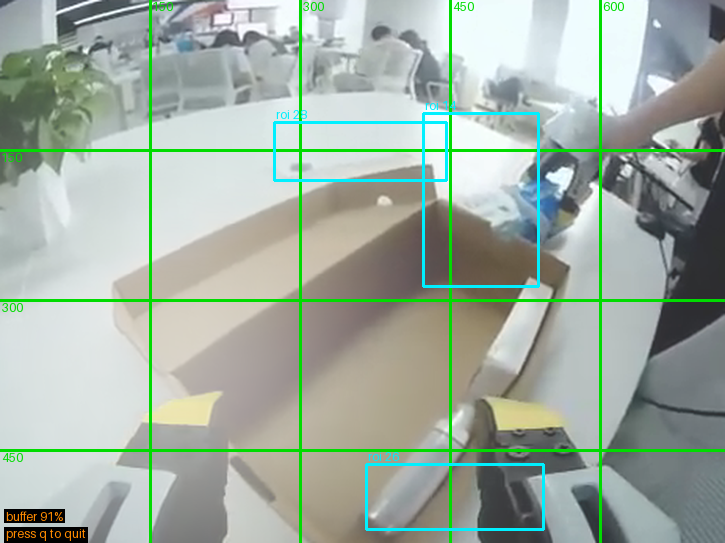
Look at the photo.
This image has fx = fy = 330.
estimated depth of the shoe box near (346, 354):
0.28 metres
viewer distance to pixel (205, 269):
0.31 metres
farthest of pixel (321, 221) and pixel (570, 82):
pixel (570, 82)
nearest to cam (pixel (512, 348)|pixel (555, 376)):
pixel (512, 348)
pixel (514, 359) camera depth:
0.22 metres
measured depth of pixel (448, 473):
0.20 metres
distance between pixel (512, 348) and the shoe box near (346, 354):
0.14 metres
